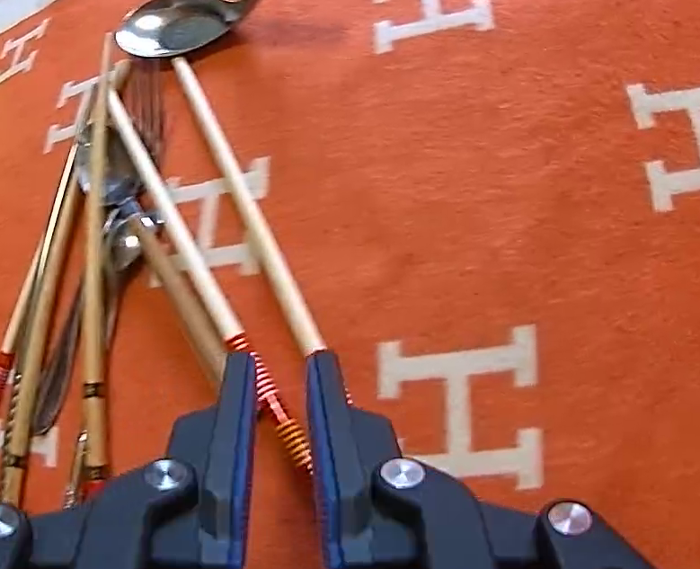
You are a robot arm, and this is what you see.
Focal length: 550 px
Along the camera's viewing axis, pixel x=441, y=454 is 14.8 cm out.
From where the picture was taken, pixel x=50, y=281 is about 20.7 cm away.
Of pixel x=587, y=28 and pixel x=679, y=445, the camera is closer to pixel x=679, y=445.
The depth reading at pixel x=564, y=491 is 13.4 cm.
